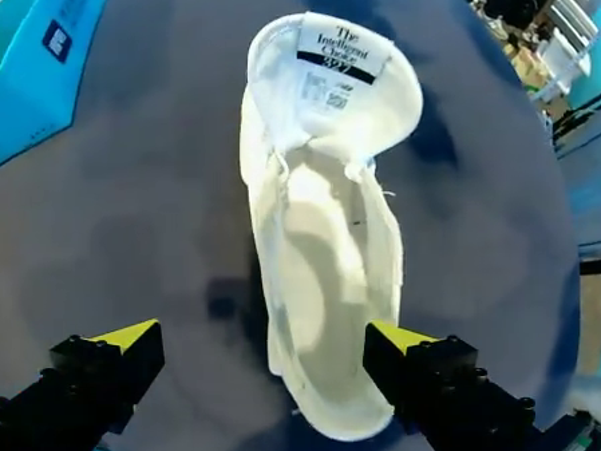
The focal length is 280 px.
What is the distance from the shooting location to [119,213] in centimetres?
24.0

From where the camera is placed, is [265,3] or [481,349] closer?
[481,349]

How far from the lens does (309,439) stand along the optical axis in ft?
0.696

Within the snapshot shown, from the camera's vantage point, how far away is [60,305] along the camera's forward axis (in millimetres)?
220

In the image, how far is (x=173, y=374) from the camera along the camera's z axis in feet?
0.714

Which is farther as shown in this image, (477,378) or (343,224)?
(343,224)

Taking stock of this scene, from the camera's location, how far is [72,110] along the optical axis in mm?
255

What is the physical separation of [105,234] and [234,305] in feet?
0.498

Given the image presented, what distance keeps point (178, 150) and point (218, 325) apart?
0.562ft

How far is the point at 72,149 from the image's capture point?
25.0 centimetres

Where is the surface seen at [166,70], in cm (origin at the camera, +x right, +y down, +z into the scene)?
(-15.3, -18.4, 27.0)

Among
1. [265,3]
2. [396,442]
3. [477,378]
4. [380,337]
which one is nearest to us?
[477,378]

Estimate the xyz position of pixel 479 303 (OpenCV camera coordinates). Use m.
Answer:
(0.185, 0.079, 0.239)

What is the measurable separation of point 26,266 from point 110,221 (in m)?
0.157

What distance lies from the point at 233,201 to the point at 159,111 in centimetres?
13.6

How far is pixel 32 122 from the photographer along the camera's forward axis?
0.209 m

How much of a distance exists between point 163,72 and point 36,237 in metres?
0.256

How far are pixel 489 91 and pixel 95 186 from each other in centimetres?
49.3

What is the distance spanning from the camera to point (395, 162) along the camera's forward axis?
259 millimetres

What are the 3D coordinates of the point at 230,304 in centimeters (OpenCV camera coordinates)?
(-5.9, 6.8, 23.2)

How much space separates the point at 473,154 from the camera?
0.870ft

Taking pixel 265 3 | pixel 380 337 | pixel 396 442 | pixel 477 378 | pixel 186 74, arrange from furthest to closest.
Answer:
pixel 265 3 → pixel 186 74 → pixel 396 442 → pixel 380 337 → pixel 477 378

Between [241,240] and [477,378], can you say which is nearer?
[477,378]
